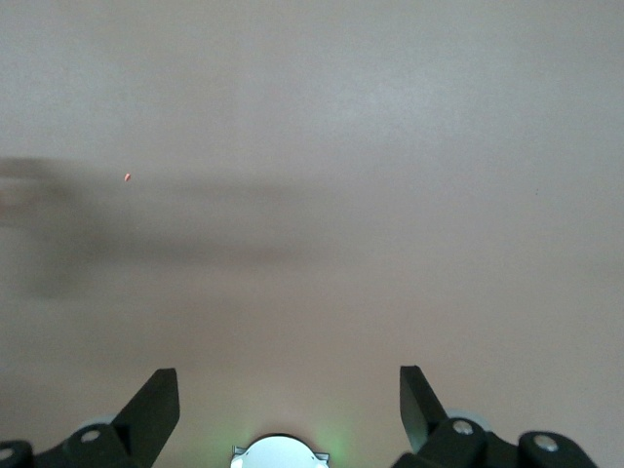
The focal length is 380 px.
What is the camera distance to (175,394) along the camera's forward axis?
14.7cm

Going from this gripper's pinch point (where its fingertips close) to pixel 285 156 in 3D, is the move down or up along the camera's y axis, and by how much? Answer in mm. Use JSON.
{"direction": "up", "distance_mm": 181}

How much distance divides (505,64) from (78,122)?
64.2 cm

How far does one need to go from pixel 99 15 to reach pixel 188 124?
0.191 metres

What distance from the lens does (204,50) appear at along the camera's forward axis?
1.783 feet

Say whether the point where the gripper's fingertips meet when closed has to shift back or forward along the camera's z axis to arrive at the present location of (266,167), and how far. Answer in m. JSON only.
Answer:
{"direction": "forward", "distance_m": 0.420}

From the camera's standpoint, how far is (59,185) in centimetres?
60.0

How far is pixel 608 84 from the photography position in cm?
54.0

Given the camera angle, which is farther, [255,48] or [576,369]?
[576,369]

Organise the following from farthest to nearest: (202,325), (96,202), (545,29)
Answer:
1. (202,325)
2. (96,202)
3. (545,29)

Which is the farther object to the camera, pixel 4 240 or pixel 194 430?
pixel 194 430

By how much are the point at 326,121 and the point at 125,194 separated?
33.9cm

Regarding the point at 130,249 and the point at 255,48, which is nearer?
the point at 255,48

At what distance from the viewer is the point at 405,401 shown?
0.465 ft

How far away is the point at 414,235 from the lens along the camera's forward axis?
0.606 meters

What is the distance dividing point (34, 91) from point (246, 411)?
63.7 centimetres

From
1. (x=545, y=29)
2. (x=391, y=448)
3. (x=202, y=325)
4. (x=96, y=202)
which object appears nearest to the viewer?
(x=545, y=29)

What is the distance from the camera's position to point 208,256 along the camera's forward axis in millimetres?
625

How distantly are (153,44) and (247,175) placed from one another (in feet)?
0.754

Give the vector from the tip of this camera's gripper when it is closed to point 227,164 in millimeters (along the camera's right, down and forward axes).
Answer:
(-124, -170, 421)

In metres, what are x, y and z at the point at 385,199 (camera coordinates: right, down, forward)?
(0.111, -0.057, 0.592)

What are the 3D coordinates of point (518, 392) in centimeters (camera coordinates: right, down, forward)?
(36.8, 28.3, 67.5)

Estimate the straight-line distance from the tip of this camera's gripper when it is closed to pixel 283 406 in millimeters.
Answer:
593

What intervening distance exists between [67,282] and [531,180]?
78.0 cm

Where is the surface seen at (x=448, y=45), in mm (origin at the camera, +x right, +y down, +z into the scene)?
(190, -271, 532)

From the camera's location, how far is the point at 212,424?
711 millimetres

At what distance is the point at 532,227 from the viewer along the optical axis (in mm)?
597
